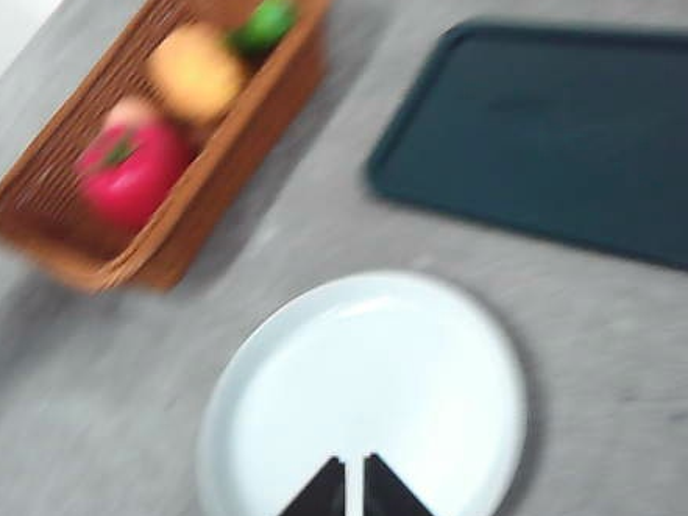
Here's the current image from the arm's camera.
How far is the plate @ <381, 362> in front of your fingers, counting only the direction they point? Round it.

I'd say 26 centimetres.

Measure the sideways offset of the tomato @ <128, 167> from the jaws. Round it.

My estimate is 15 centimetres to the left.

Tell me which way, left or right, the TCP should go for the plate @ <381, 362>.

Right!

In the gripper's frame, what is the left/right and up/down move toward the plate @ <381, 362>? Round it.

Shift 2 centimetres to the right and 10 centimetres down.

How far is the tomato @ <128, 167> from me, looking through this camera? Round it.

That's 48 centimetres.

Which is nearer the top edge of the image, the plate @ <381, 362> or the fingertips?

The plate @ <381, 362> is nearer the top of the image than the fingertips.

